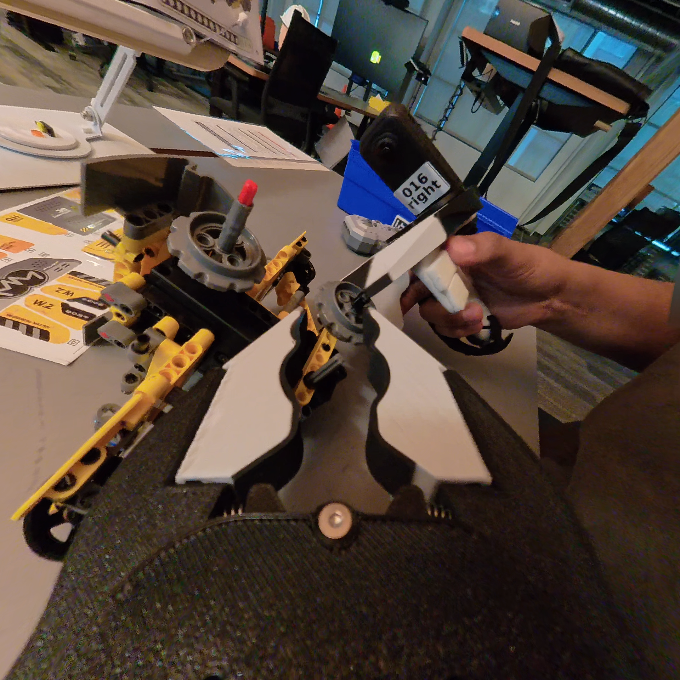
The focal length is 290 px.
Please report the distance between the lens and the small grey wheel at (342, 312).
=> The camera's distance to the small grey wheel at (342, 312) comes out to 14.4 centimeters.
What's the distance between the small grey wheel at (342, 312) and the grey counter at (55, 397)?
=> As the crow flies, the small grey wheel at (342, 312) to the grey counter at (55, 397) is 15.9 centimeters.
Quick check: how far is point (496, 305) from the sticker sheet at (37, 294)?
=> The direct distance between point (496, 305) and the sticker sheet at (37, 294) works out to 34.3 centimeters.
